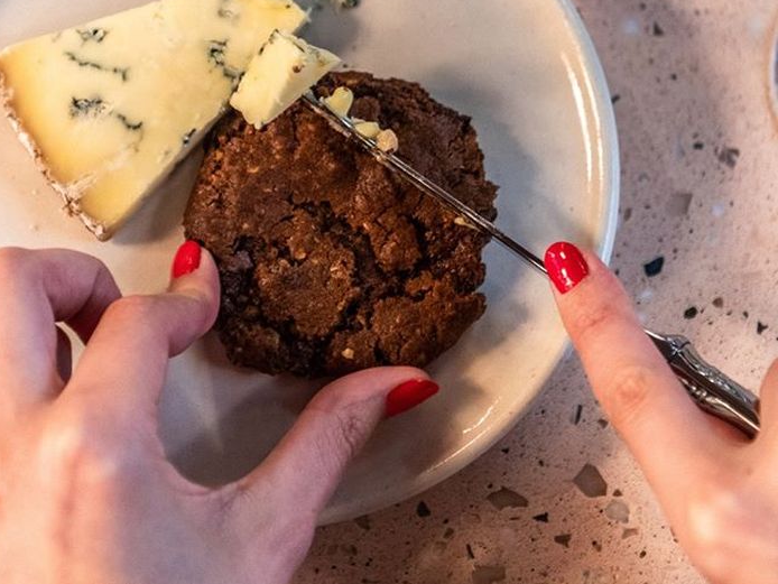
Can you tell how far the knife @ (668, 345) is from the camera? Roughly 32.0 centimeters from the viewpoint.
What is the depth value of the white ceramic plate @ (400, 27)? The camera is 36.1 centimeters from the white ceramic plate @ (400, 27).
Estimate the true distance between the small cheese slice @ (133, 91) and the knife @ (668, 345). Close to 14.6 centimeters.
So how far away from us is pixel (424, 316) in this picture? 34.1 centimeters, roughly.
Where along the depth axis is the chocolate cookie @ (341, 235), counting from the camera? Estimated at 34.3 centimeters.
